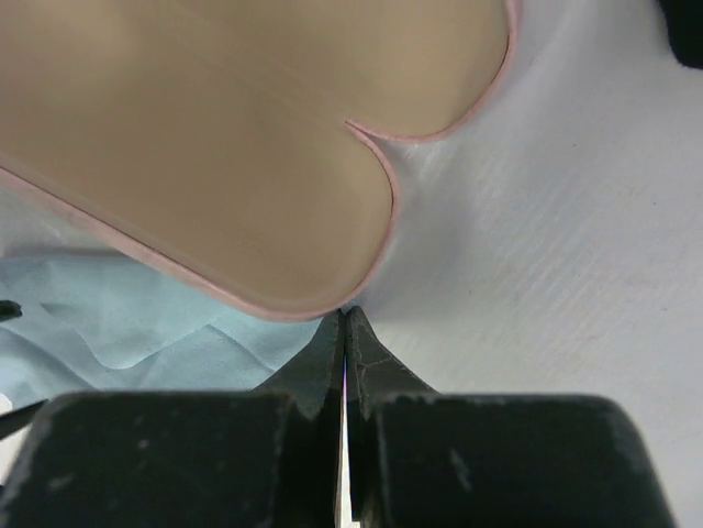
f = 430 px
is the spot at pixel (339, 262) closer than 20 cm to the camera yes
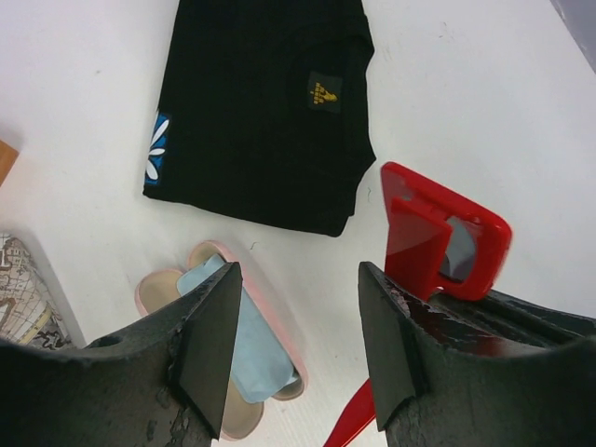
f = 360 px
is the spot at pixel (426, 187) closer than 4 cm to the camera no
